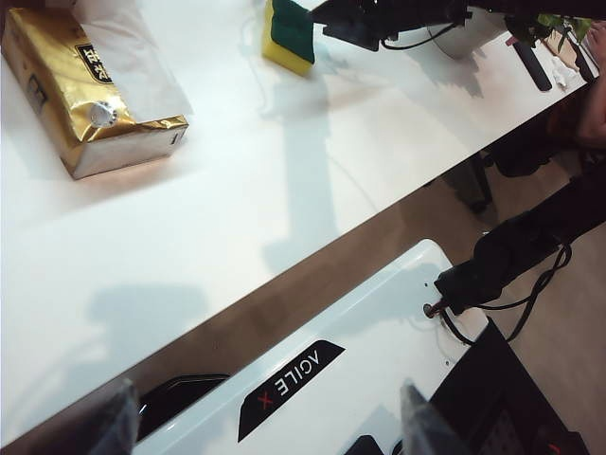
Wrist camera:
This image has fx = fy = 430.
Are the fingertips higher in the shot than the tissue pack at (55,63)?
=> No.
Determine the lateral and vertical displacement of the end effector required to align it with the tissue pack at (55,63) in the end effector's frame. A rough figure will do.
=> The offset is 20 cm left and 3 cm up.
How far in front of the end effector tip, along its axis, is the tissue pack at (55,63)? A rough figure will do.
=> About 30 cm, forward only.
